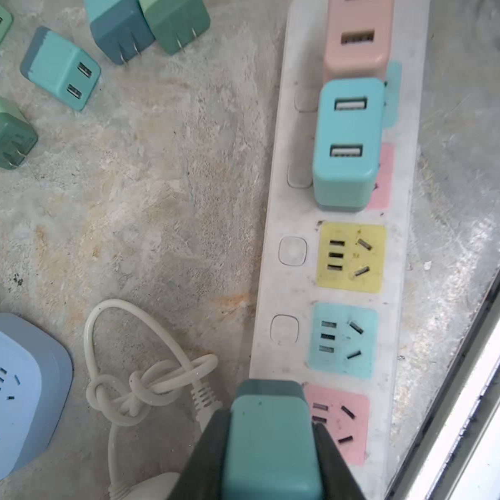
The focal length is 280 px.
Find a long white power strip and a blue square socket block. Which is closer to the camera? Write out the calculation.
Long white power strip: at (290, 323), depth ≈ 15.7 cm
Blue square socket block: at (351, 98), depth ≈ 11.2 cm
Compare the depths: 11.2 < 15.7
Answer: blue square socket block
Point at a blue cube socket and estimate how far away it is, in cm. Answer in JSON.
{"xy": [118, 25], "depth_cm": 20.6}
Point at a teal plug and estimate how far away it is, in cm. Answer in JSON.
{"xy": [176, 19], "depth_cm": 19.9}
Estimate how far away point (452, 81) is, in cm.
17.2
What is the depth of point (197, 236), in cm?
20.8
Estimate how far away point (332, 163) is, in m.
0.112
